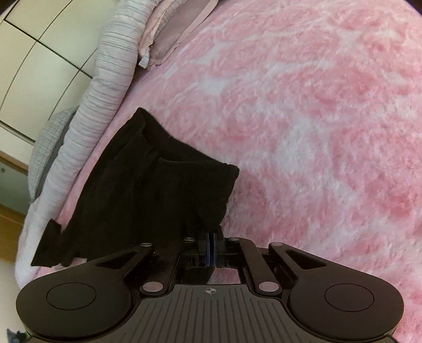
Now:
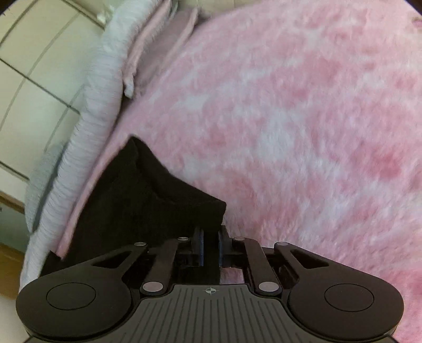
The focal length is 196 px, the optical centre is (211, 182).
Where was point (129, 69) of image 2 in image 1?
[145, 40]
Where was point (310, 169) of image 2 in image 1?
[325, 190]
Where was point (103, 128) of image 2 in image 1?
[113, 98]
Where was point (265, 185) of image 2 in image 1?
[278, 196]
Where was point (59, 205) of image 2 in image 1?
[63, 173]
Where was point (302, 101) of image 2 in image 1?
[329, 112]
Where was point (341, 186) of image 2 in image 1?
[351, 215]
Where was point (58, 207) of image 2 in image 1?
[62, 175]
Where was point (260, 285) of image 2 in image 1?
on the gripper
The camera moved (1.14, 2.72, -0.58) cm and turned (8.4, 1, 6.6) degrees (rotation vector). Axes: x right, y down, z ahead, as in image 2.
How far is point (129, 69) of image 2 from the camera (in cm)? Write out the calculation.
Match in image 1: (145, 40)
Lens distortion: too large to triangulate
Estimated depth ≈ 50.2 cm
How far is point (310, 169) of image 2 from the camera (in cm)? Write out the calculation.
Match in image 1: (325, 190)
Lens distortion: too large to triangulate
Estimated depth ≈ 14.7 cm
